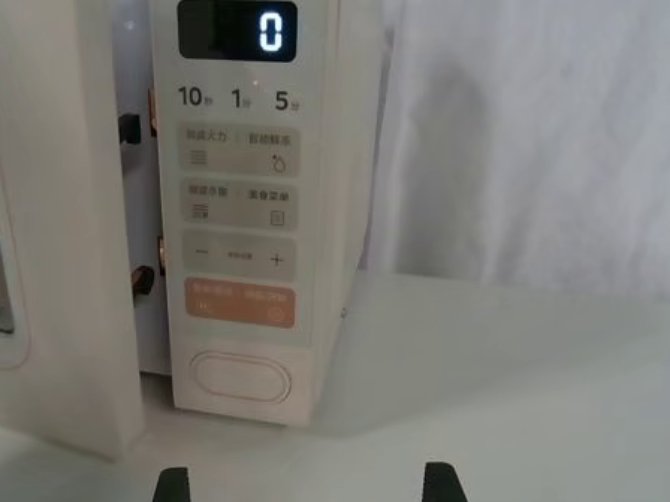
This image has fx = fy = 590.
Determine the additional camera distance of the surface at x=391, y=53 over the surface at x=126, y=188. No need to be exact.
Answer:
It's 12 inches farther away.
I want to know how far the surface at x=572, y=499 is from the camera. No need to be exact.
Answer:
Looks like 12 inches.
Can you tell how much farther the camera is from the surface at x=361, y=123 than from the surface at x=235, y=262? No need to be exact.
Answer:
Close to 3 inches.
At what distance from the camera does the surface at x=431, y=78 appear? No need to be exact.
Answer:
Approximately 23 inches.
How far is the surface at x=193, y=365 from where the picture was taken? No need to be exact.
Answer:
Its depth is about 13 inches.
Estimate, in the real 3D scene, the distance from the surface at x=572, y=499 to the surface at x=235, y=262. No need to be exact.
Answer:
About 8 inches.
